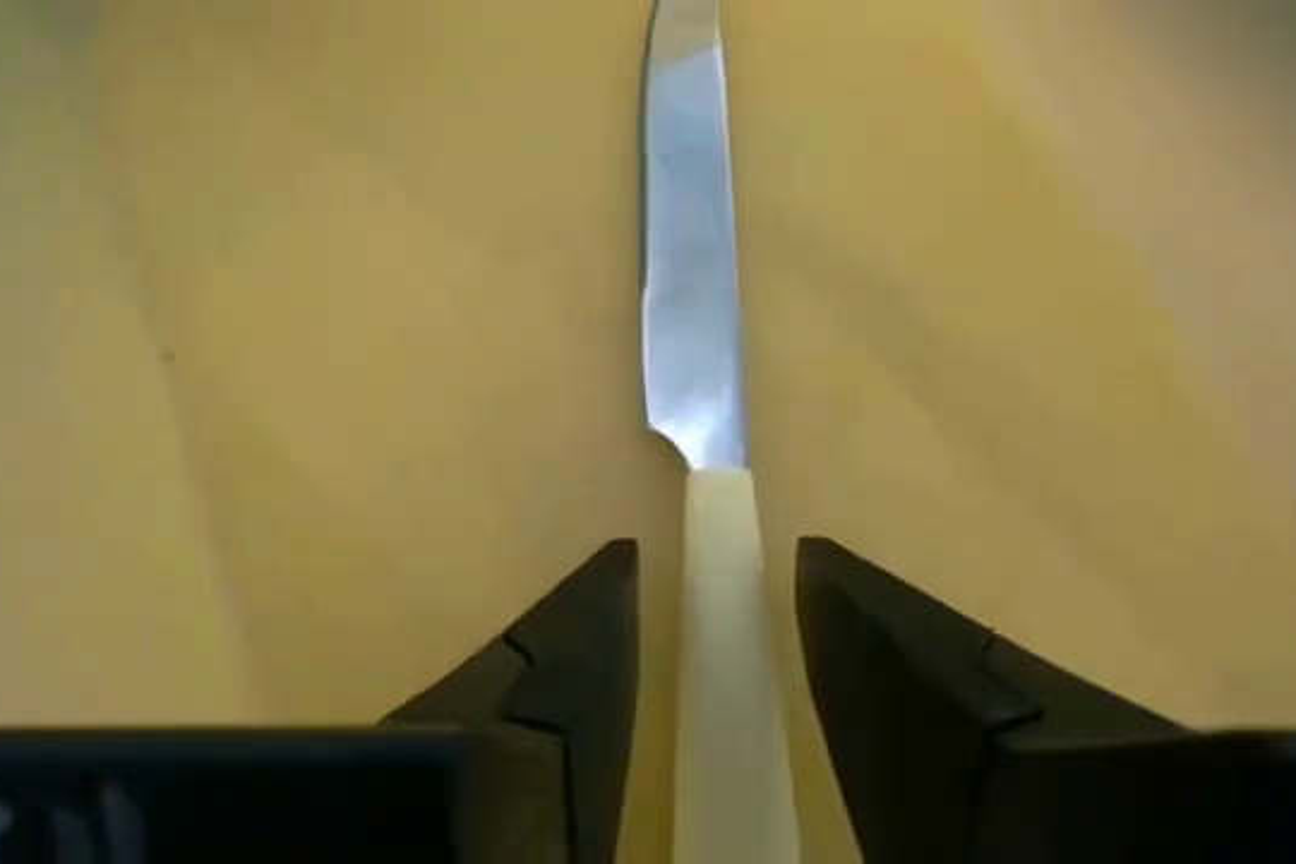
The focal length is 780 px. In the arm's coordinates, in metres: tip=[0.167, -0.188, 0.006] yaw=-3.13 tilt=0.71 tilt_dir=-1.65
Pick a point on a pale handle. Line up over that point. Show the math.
Pale handle: pixel (735, 805)
Spot straight below the gripper: (701, 582)
Error right in the image: about 0.005 m
Error up in the image: about -0.032 m
Image right, in the arm's axes = (cos(yaw), sin(yaw)) = (cos(-3.13), sin(-3.13)) = (-1.000, -0.012)
Image up, in the arm's axes = (-sin(yaw), cos(yaw)) = (0.012, -1.000)
Move = error right * image right + error up * image up = 0.005 * (-1.000, -0.012) + (-0.032) * (0.012, -1.000) = (-0.005, 0.032) m
New position = tip + move = (0.167, -0.188) + (-0.005, 0.032) = (0.162, -0.156) m
Length of the move = sqrt((-0.005)^2 + 0.032^2) = 0.032 m
Lined up before moving (within 0.02 m)? 0.032 >= 0.02, so no
